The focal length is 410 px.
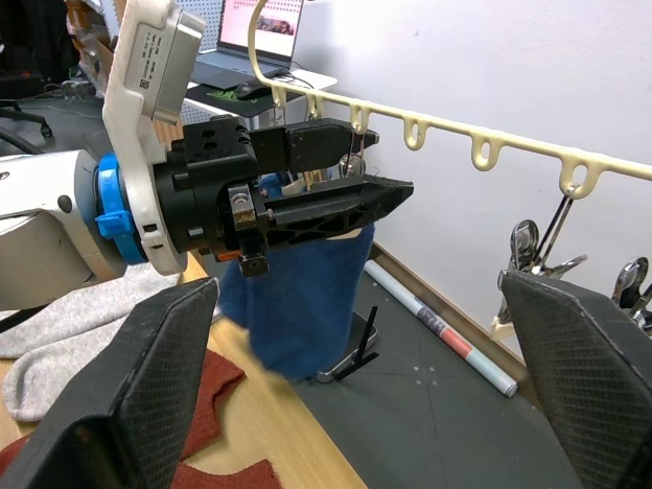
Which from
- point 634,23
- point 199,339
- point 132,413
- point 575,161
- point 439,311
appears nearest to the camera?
point 132,413

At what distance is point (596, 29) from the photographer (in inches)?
27.44

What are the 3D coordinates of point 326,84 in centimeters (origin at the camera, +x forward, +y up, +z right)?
(114.3, 45.1, 0.1)

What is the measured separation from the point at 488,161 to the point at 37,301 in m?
0.200

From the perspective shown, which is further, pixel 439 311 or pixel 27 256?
pixel 439 311

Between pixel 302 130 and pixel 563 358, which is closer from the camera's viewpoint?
pixel 563 358

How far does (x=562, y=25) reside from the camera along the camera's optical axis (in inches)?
28.98

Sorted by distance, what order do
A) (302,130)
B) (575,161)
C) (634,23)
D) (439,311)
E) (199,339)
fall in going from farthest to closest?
(439,311) → (634,23) → (302,130) → (575,161) → (199,339)

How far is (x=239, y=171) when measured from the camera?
0.574 feet

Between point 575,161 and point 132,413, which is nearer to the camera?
point 132,413

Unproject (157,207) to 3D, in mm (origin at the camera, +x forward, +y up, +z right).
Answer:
(171, 16, -71)

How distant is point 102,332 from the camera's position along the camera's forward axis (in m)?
0.385

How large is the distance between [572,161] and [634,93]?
0.730 m

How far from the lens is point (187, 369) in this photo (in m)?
0.082

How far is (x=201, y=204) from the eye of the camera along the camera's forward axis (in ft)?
0.576

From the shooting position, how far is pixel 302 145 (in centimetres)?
22.7

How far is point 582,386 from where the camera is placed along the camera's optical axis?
0.240 ft

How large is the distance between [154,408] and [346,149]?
187 millimetres

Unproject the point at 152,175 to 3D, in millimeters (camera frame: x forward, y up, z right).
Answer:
(174, 30, -75)

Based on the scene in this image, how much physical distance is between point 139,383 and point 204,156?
12.8 cm

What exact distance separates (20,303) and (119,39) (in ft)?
0.381

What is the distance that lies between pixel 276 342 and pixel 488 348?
98.1 cm

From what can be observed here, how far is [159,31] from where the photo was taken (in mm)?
148
